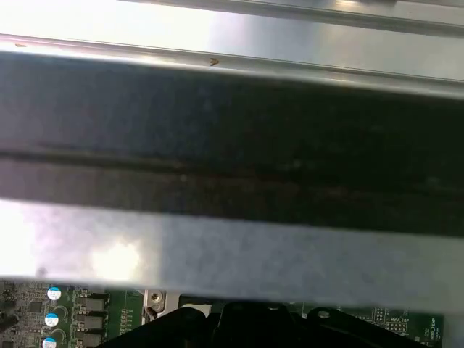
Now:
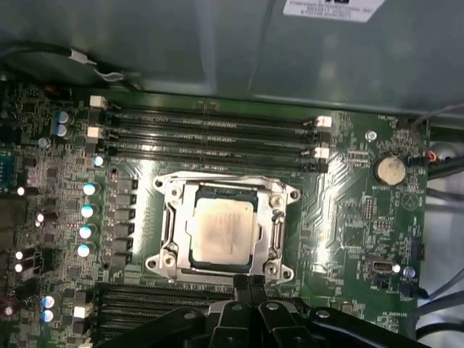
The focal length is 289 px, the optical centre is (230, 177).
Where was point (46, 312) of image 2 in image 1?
out of view
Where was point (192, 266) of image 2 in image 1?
out of view
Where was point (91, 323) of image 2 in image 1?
out of view
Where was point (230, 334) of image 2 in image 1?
on the gripper
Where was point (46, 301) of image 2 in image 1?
out of view
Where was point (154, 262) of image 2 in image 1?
out of view
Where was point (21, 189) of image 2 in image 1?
out of view
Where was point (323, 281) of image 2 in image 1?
out of view
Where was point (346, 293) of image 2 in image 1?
out of view
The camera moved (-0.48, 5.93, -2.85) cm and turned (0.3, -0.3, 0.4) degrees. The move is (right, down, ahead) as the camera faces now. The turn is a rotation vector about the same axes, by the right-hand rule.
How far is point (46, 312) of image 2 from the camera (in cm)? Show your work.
Same point in image 1: out of view, so can't triangulate
Depth by eye: about 18.8 cm
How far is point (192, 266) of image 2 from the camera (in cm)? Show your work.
Same point in image 1: out of view, so can't triangulate
Depth by eye: about 19.5 cm
